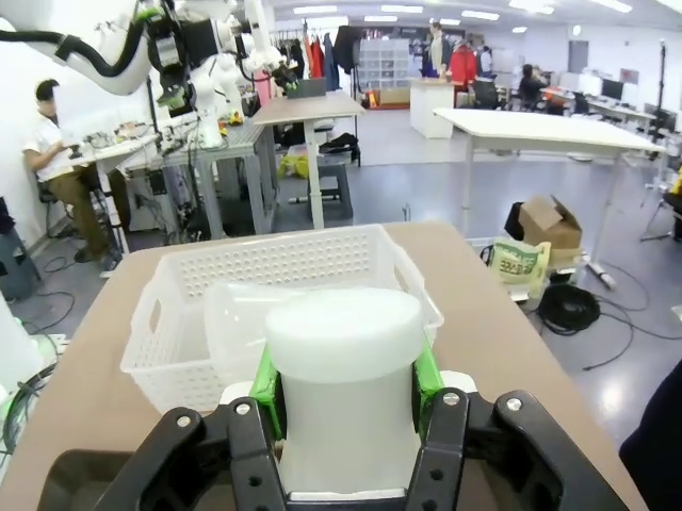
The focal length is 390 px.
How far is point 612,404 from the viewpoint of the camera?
3.790 ft

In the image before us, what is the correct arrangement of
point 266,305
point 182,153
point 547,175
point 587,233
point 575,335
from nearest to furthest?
point 266,305, point 575,335, point 182,153, point 587,233, point 547,175

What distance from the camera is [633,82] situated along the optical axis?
3826 millimetres

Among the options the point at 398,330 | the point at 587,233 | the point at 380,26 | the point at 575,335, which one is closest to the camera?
the point at 398,330

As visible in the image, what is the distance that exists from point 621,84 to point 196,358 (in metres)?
6.069

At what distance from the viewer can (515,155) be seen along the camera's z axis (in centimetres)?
404.5

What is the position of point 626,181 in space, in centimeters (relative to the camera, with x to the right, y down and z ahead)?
(305.8, -89.7, 327.7)

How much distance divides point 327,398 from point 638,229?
3208 millimetres

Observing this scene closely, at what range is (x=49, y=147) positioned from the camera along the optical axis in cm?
219.5

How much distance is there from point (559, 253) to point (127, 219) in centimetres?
287.4

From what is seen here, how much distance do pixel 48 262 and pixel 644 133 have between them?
6.542 meters

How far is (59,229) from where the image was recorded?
295.6cm

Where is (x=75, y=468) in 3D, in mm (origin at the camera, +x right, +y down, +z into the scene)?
(-235, 181, 250)

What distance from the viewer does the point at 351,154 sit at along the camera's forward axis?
3.803 metres

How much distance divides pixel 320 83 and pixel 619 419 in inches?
107.24

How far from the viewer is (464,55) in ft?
15.366

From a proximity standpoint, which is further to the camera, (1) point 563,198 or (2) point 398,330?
(1) point 563,198

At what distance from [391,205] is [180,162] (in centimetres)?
160.7

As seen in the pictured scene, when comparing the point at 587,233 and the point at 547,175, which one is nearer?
the point at 587,233

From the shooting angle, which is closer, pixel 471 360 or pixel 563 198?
pixel 471 360

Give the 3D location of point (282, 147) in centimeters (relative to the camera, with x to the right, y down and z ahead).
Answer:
(-63.1, -128.5, 405.9)

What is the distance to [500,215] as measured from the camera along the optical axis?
2.658 metres

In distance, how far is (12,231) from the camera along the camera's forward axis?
206.5 centimetres
